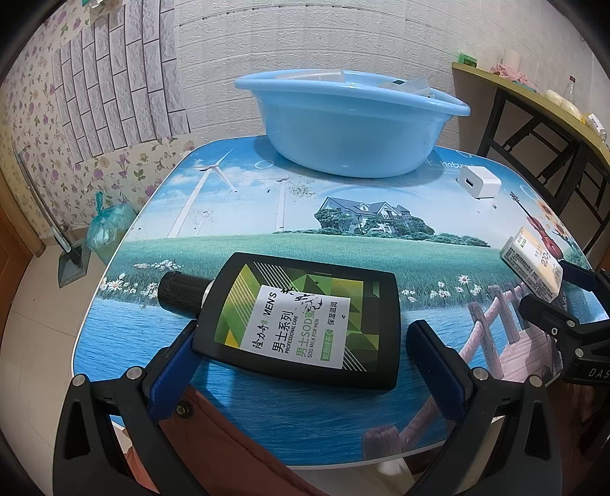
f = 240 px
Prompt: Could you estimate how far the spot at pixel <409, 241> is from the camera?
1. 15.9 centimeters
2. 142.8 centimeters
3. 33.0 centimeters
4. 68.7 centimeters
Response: 1

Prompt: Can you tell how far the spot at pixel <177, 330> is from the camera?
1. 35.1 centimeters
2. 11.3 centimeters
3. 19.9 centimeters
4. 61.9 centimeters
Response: 2

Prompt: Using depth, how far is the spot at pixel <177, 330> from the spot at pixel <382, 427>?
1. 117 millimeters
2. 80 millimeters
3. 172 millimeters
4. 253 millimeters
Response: 1

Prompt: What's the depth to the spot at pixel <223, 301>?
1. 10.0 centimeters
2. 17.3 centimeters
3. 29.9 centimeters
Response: 1

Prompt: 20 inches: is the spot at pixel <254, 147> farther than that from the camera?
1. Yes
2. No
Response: 2

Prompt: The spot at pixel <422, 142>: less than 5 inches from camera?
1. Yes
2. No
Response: 2

